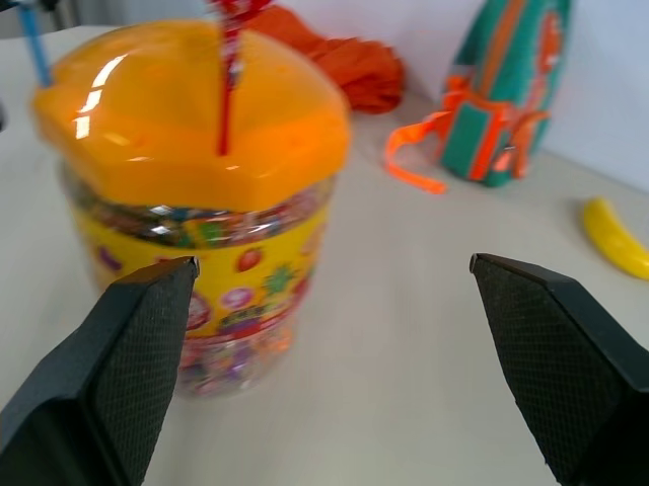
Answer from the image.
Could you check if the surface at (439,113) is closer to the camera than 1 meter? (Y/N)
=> Y
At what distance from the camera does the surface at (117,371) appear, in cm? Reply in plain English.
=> The distance between the lens and the surface at (117,371) is 6.2 centimeters.
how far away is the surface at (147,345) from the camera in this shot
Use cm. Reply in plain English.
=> The distance from the camera to the surface at (147,345) is 7.2 centimeters.
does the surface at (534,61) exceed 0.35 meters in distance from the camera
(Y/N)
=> Y
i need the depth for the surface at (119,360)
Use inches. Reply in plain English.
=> The surface at (119,360) is at a depth of 2.4 inches.
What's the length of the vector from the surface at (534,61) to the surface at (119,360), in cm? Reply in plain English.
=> A straight line from the surface at (534,61) to the surface at (119,360) would be 56.4 centimeters long.
